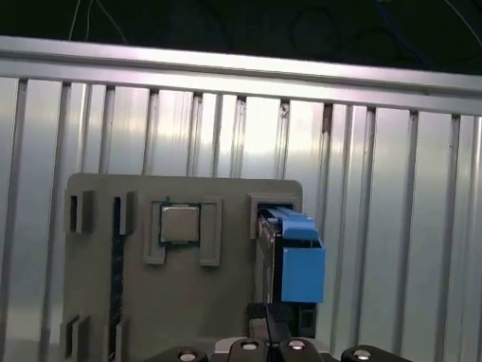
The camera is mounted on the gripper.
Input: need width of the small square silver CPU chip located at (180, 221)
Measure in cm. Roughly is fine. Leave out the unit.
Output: 3
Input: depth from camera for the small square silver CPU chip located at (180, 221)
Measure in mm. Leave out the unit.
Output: 321
